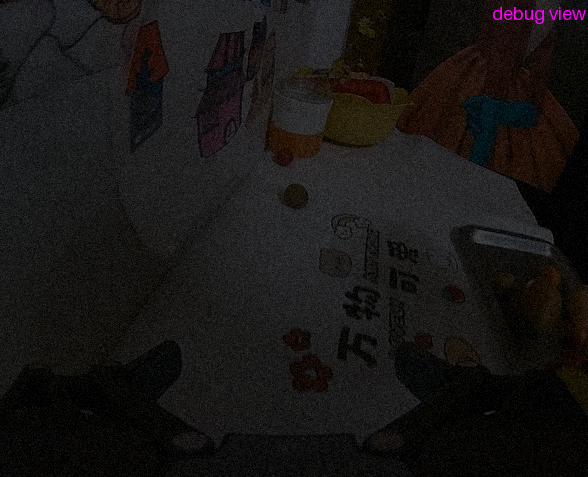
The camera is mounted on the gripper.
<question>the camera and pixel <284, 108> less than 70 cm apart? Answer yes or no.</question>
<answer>yes</answer>
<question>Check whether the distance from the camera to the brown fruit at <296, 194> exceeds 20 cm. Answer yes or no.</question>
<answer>yes</answer>
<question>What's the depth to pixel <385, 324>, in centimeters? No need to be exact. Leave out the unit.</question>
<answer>27</answer>
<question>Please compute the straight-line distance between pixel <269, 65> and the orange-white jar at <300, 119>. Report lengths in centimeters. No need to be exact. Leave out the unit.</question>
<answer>9</answer>
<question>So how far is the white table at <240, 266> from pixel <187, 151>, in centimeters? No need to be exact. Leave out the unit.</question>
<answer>11</answer>
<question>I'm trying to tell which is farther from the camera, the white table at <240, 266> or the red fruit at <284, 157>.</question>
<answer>red fruit</answer>
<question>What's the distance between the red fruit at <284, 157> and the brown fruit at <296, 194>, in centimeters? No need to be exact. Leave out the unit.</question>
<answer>11</answer>
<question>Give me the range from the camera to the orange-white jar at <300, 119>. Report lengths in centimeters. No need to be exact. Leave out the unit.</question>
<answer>44</answer>
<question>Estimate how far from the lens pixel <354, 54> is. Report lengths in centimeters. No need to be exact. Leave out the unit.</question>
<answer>62</answer>
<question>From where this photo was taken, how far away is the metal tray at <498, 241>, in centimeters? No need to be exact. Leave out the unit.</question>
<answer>40</answer>
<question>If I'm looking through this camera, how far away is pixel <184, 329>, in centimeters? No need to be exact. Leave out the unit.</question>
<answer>23</answer>
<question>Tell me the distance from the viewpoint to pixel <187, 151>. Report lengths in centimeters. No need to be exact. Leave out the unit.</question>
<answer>25</answer>
